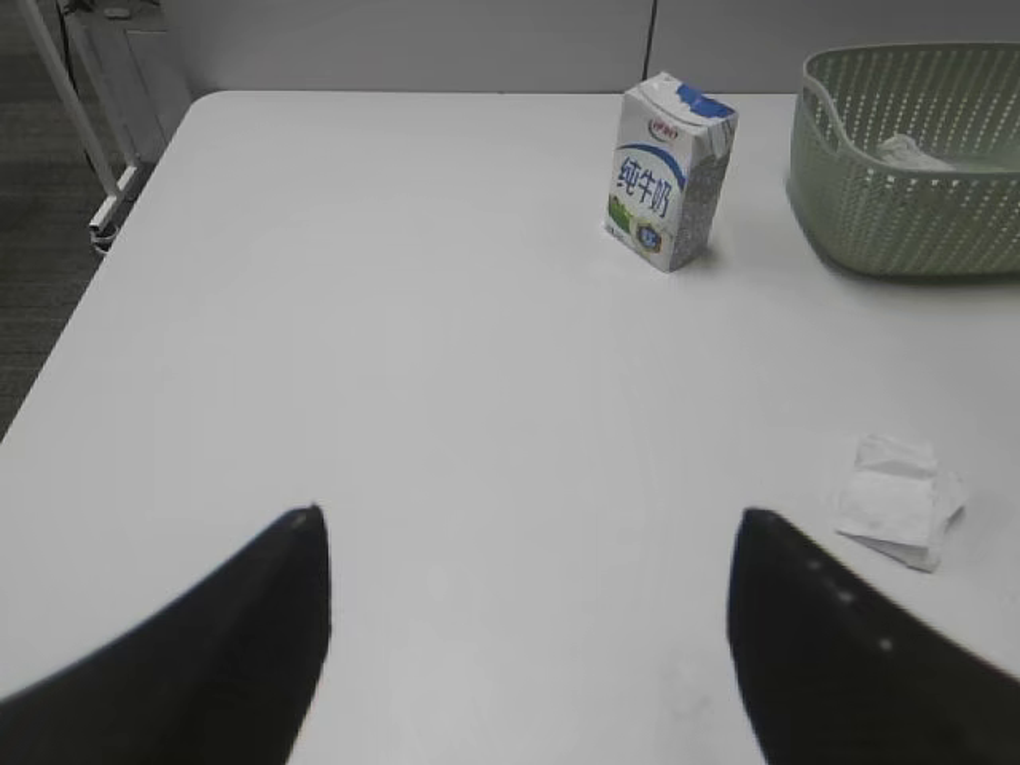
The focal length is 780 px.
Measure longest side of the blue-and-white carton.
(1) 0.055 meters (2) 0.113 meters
(2) 0.113 meters
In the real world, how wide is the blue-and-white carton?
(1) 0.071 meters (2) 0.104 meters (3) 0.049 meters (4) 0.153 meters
(1) 0.071 meters
